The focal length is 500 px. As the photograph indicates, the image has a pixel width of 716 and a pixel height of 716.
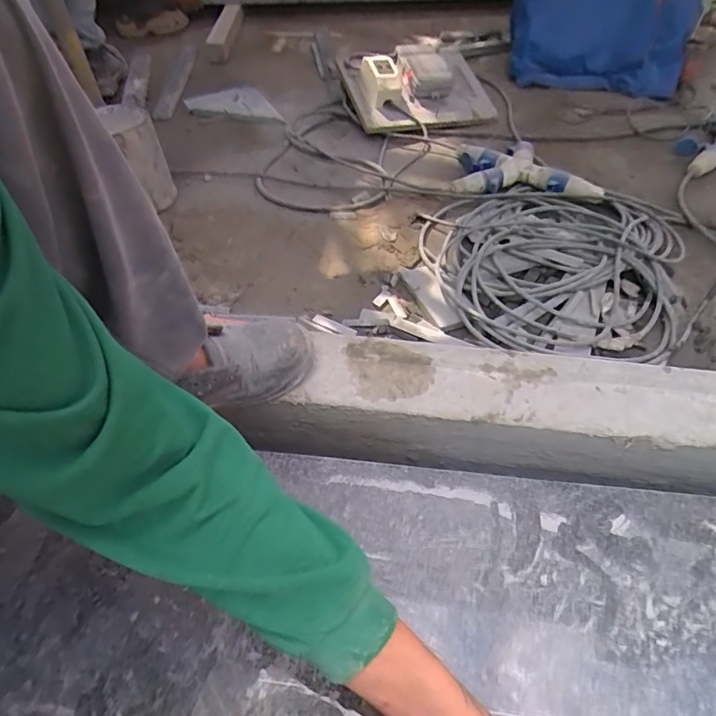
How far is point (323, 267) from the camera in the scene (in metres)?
1.033

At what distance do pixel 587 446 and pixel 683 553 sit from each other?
0.137 metres

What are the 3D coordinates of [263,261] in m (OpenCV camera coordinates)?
(-0.195, -0.199, 1.022)

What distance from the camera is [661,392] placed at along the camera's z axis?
59.7 centimetres

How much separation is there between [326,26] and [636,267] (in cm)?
147.0

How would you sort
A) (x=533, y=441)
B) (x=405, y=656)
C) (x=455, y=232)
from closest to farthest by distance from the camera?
1. (x=405, y=656)
2. (x=533, y=441)
3. (x=455, y=232)

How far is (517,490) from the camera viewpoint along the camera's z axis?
52.3 centimetres

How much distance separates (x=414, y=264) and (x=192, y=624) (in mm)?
767

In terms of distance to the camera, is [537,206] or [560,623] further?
[537,206]

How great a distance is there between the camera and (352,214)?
112.7 cm

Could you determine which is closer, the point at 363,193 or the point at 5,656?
the point at 5,656

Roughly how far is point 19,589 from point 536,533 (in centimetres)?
50.1

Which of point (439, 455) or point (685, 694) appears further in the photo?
point (439, 455)

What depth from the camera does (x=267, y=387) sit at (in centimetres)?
56.7

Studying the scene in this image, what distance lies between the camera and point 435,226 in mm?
1099

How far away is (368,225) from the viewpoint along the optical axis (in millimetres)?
1108

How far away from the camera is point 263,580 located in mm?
297

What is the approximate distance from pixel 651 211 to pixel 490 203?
1.097ft

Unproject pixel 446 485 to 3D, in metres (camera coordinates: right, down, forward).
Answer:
(0.094, 0.136, 0.527)

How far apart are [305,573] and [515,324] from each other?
2.220 ft

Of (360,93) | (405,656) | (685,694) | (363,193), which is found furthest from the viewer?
(360,93)

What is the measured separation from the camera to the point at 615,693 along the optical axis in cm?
41.5

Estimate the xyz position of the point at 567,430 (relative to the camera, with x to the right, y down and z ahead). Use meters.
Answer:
(0.239, 0.083, 0.565)
